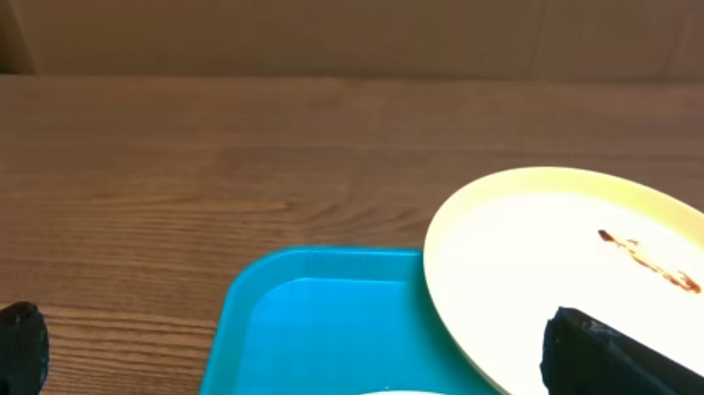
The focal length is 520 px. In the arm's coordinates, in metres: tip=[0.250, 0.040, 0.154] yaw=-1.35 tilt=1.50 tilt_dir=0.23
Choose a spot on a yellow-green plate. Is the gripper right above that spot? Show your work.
Yellow-green plate: pixel (579, 259)
Where the gripper would land: below the picture
Error right in the picture ≈ 0.167 m
Error up in the picture ≈ 0.170 m
Picture right, in the arm's axes = (cos(yaw), sin(yaw)) = (cos(-1.35), sin(-1.35)) = (0.219, -0.976)
Picture up, in the arm's axes = (-sin(yaw), cos(yaw)) = (0.976, 0.219)
Move = error right × picture right + error up × picture up = 0.167 × (0.219, -0.976) + 0.170 × (0.976, 0.219) = (0.202, -0.126) m
New position = tip + move = (0.250, 0.040) + (0.202, -0.126) = (0.452, -0.086) m
Distance to move = √(0.202² + (-0.126)²) = 0.238 m
Lined up (within 0.02 m)? 0.238 ≥ 0.02, so no
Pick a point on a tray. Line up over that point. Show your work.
Tray: pixel (309, 322)
Where the gripper would land: below the picture
Error right in the picture ≈ 0.003 m
Error up in the picture ≈ 0.138 m
Picture right, in the arm's axes = (cos(yaw), sin(yaw)) = (cos(-1.35), sin(-1.35)) = (0.219, -0.976)
Picture up, in the arm's axes = (-sin(yaw), cos(yaw)) = (0.976, 0.219)
Move = error right × picture right + error up × picture up = 0.003 × (0.219, -0.976) + 0.138 × (0.976, 0.219) = (0.135, 0.027) m
New position = tip + move = (0.250, 0.040) + (0.135, 0.027) = (0.385, 0.067) m
Distance to move = √(0.135² + 0.027²) = 0.138 m
Lined up to begin with (within 0.02 m)? 0.138 ≥ 0.02, so no
